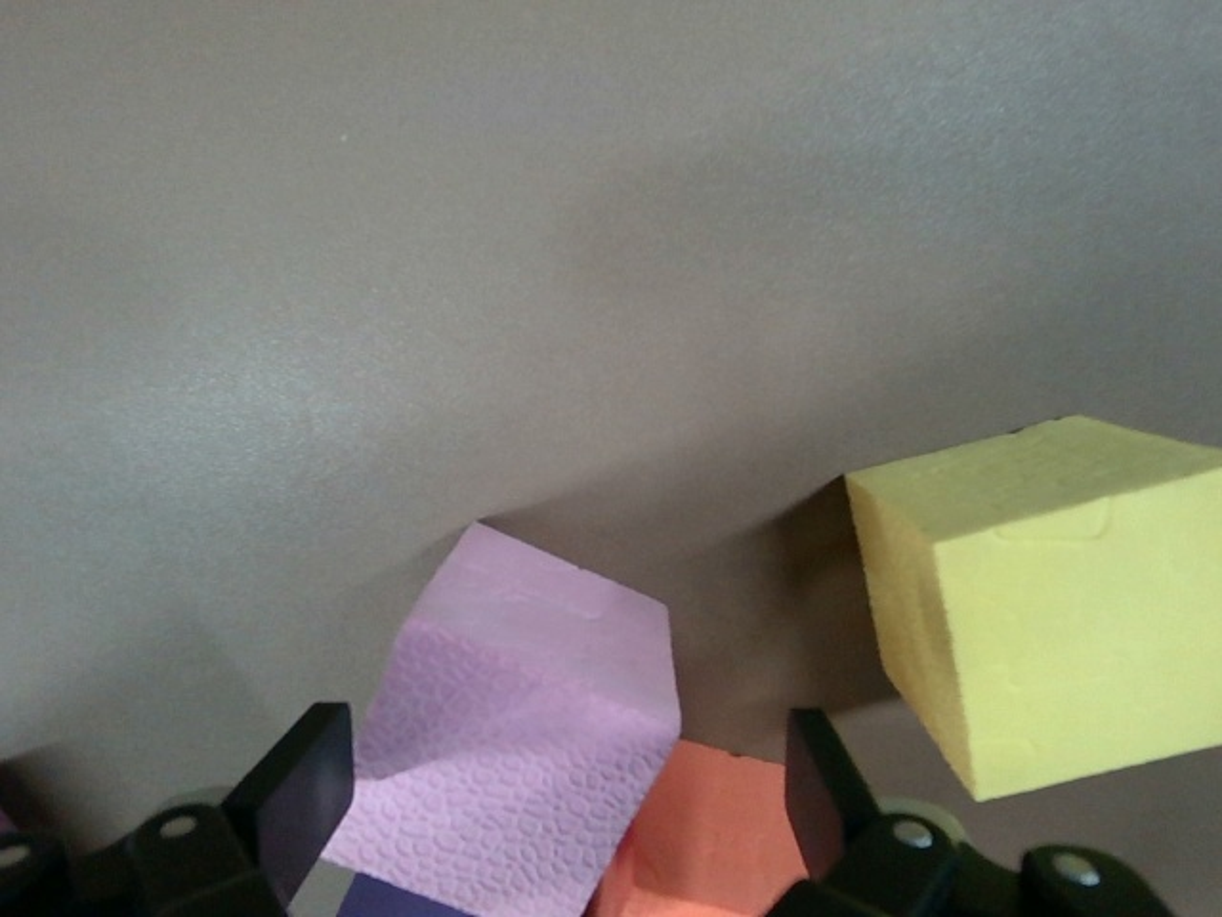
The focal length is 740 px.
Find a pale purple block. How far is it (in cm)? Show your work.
Location: (518, 734)
Opposite edges: (381, 681), (643, 797)
Size in pixels = √((643 − 381)² + (797 − 681)²) = 287 px
Actual size ≈ 5.7 cm
Distance from the camera = focal length × actual size ÷ size in pixels = 740 × 5.7 ÷ 287 = 14.7 cm
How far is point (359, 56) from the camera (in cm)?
17.7
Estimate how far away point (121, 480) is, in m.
0.201
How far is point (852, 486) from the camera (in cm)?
19.3
